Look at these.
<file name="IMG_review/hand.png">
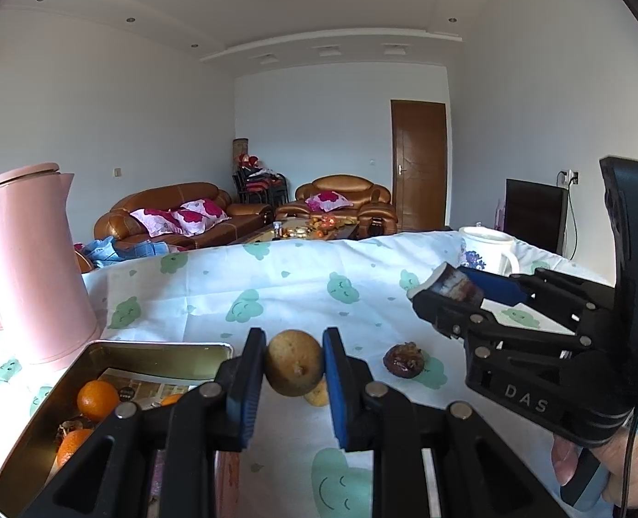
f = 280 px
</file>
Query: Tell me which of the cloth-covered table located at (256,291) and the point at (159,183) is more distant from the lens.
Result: point at (159,183)
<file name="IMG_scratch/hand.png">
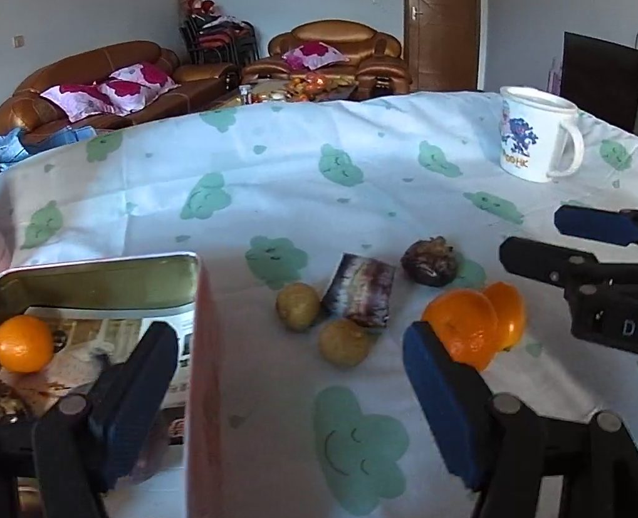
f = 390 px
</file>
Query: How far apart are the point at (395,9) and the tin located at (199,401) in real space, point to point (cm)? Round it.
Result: 439
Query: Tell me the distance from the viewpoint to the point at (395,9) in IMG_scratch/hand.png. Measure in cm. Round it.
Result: 346
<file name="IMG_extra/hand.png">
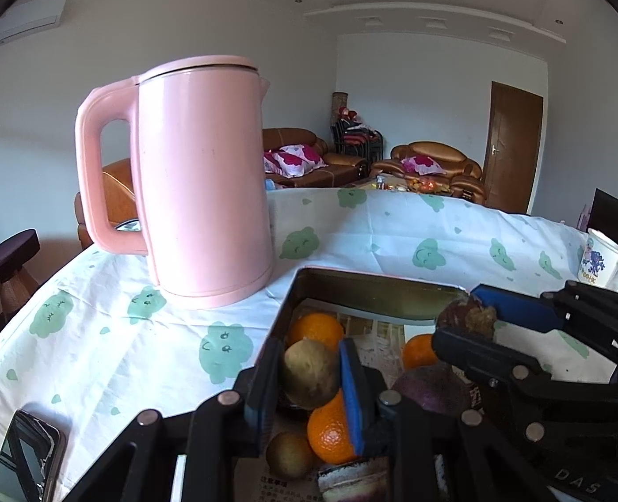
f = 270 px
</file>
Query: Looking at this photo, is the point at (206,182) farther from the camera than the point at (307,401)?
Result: yep
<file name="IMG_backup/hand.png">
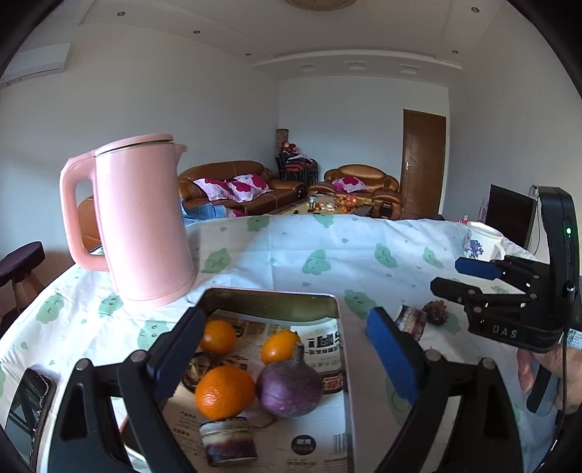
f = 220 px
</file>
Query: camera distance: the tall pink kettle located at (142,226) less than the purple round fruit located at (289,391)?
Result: nope
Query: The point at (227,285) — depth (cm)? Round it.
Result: 32
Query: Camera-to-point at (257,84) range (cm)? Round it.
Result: 337
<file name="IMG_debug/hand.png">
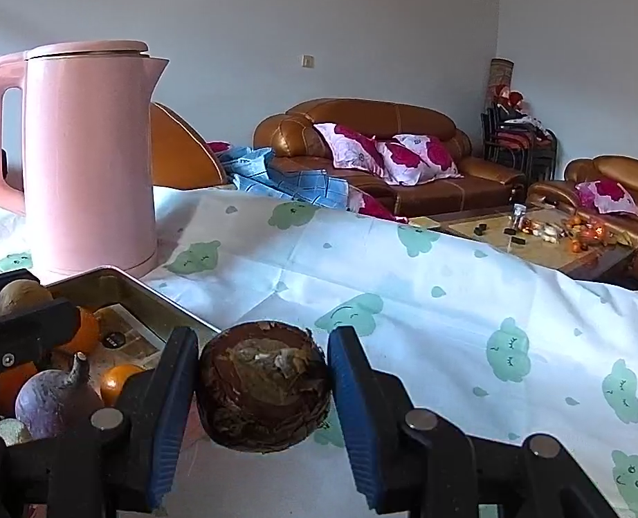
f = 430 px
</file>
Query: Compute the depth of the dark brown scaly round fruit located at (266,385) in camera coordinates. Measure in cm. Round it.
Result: 11
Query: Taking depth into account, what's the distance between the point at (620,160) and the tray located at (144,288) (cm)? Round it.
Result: 400
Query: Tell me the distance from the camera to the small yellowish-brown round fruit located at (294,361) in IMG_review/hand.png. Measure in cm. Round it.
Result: 10
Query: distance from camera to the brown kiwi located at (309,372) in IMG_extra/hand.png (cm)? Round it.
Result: 10
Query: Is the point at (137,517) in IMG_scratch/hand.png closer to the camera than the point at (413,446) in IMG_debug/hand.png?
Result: nope
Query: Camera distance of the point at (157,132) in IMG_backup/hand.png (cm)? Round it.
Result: 205
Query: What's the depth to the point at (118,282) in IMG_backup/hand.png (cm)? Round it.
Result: 25
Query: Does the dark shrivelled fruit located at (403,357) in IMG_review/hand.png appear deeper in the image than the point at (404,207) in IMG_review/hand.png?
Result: nope
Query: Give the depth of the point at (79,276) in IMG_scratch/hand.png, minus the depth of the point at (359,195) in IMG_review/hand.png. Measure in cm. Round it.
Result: -359
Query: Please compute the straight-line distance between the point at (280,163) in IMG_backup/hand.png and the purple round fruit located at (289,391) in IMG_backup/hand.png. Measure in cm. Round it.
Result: 435
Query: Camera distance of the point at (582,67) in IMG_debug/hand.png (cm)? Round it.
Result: 331
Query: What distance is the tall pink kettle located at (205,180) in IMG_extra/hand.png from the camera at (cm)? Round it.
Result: 21
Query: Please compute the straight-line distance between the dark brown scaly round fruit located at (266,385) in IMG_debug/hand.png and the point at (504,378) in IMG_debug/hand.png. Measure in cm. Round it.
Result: 28
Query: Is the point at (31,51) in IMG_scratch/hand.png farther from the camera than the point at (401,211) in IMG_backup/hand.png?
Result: nope
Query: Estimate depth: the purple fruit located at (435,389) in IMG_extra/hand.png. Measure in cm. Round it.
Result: 12
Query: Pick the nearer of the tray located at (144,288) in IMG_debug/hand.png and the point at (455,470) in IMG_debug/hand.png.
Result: point at (455,470) in IMG_debug/hand.png
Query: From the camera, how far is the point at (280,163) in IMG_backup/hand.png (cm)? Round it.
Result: 411
